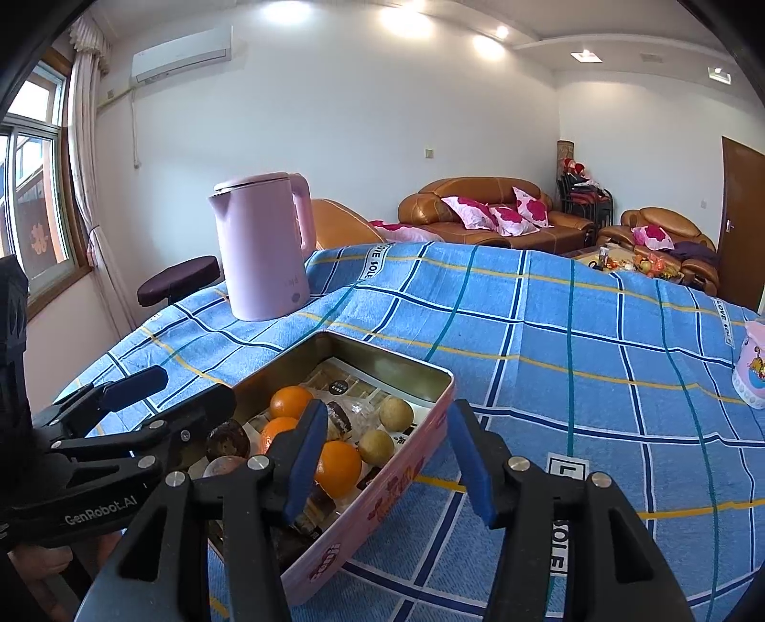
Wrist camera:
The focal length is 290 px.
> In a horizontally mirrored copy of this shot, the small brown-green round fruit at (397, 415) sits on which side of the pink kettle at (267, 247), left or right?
left
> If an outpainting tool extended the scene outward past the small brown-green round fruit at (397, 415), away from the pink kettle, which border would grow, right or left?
right
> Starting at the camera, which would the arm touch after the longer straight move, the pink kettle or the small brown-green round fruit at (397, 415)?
the pink kettle
